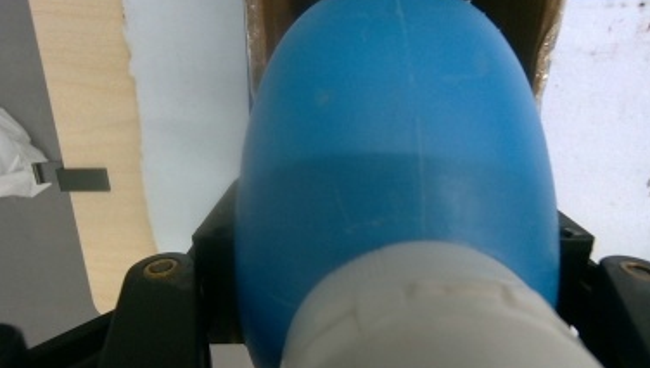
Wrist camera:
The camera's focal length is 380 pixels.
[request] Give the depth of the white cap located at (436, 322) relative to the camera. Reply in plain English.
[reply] From the lens, the white cap located at (436, 322) is about 54 mm away.
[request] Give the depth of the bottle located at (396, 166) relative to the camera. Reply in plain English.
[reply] From the lens, the bottle located at (396, 166) is about 73 mm away.
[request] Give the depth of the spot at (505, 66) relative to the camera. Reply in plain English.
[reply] From the lens, the spot at (505, 66) is about 82 mm away.
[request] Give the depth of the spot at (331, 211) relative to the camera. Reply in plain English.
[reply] From the lens, the spot at (331, 211) is about 74 mm away.
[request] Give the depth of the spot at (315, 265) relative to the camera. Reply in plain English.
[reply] From the lens, the spot at (315, 265) is about 74 mm away.
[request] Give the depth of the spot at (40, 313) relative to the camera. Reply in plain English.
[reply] From the lens, the spot at (40, 313) is about 1179 mm away.
